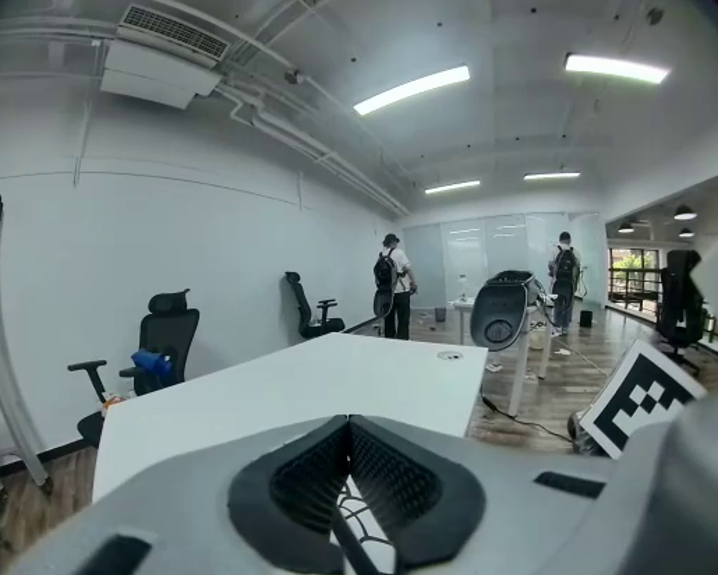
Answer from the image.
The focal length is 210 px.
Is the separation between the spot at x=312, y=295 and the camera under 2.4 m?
no

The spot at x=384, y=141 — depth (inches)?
150.1 in

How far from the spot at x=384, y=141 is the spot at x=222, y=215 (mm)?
3415 mm

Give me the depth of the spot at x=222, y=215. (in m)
1.971 m

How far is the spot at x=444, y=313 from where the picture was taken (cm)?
410.3 cm

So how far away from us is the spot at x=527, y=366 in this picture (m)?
1.763 m

